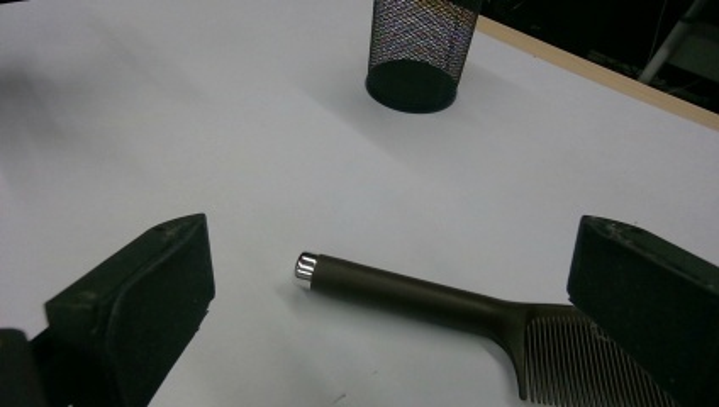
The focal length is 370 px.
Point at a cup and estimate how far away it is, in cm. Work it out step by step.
Position in the image: (419, 51)
Edges: (371, 49), (465, 58)
Size in the image = sqrt((465 - 371)^2 + (58 - 49)^2) = 94 px
Real size: about 7.5 cm
Distance = focal length * real size / size in the image = 370 * 7.5 / 94 = 29.5 cm
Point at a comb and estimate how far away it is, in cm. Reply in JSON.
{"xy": [407, 292], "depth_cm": 17.6}
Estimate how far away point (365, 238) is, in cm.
22.0
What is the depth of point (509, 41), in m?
0.456
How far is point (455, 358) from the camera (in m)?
0.176
